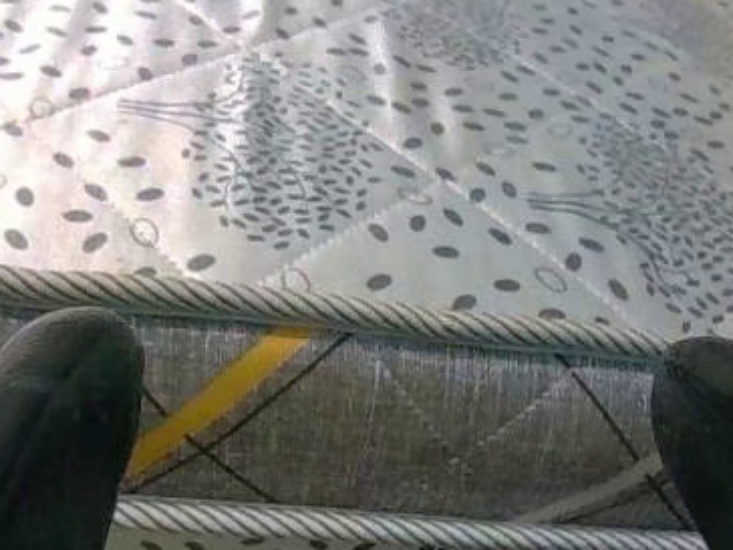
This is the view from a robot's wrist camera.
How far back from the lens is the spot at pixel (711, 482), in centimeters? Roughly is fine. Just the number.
9
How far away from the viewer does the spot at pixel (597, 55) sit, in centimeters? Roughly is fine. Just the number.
38
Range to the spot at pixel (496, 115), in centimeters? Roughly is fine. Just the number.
32
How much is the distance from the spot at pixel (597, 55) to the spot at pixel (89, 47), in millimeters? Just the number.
221
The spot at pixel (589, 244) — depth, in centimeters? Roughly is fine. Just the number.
28
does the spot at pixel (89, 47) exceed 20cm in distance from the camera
Yes
